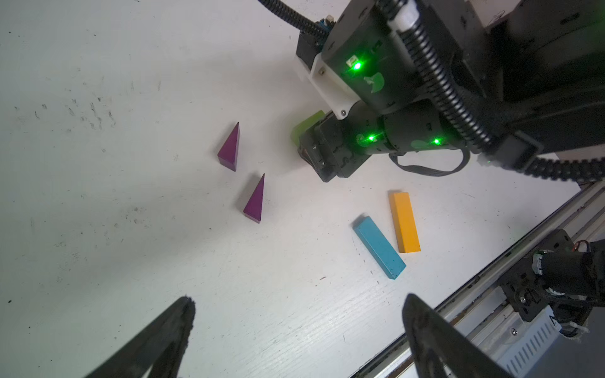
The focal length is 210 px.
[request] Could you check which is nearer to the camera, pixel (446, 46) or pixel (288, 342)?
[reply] In the depth comparison of pixel (446, 46) and pixel (288, 342), the closer one is pixel (446, 46).
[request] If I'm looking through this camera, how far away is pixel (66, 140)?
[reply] Pixel (66, 140) lies at roughly 28.5 centimeters from the camera.
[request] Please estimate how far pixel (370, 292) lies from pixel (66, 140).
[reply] The estimated distance from pixel (66, 140) to pixel (370, 292) is 46.6 centimeters.
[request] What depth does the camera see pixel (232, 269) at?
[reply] The z-distance from the camera to pixel (232, 269) is 28.4 centimeters.
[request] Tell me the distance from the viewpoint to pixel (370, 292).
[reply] Pixel (370, 292) has a depth from the camera of 31.3 centimeters.
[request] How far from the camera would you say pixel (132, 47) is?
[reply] Seen from the camera, pixel (132, 47) lies at a depth of 34.1 centimeters.
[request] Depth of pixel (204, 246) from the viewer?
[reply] Pixel (204, 246) lies at roughly 28.4 centimeters from the camera.
